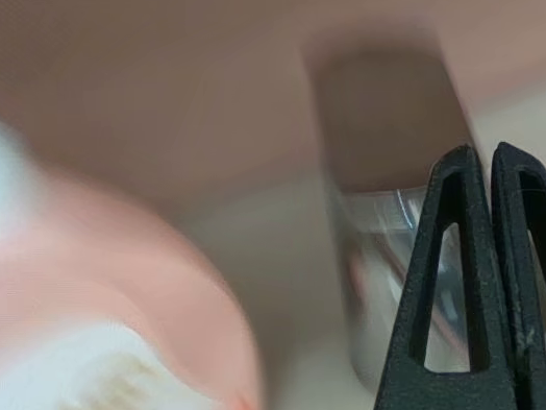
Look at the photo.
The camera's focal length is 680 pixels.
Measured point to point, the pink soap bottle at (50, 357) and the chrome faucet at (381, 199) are 0.11 m apart.
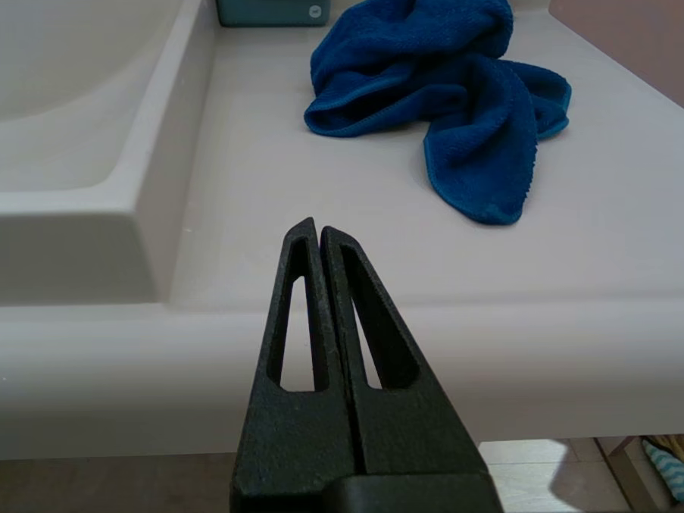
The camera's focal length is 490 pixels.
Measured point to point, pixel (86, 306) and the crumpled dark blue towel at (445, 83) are 0.27 m apart.
